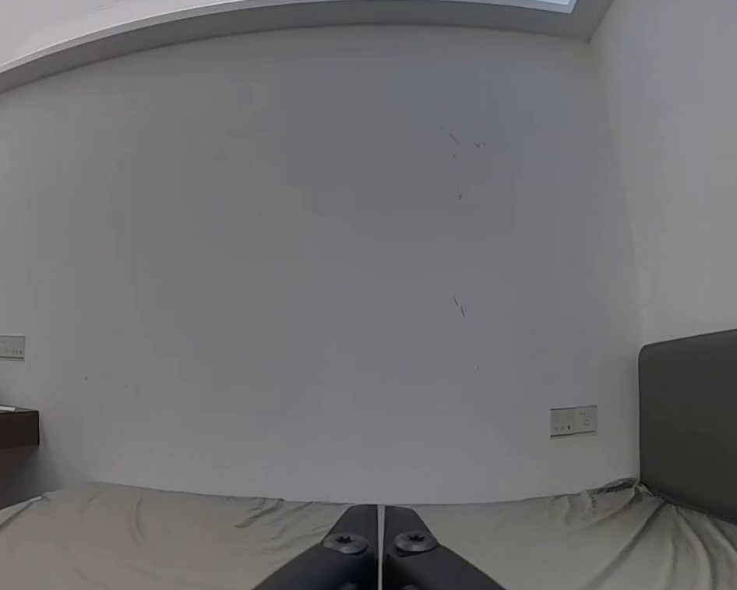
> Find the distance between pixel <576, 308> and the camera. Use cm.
~142 cm
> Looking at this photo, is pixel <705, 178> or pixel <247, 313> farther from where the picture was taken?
pixel <247, 313>
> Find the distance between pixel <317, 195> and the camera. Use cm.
~152 cm
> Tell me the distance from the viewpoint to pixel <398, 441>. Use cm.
~136 cm
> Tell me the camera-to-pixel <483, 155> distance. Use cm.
~153 cm
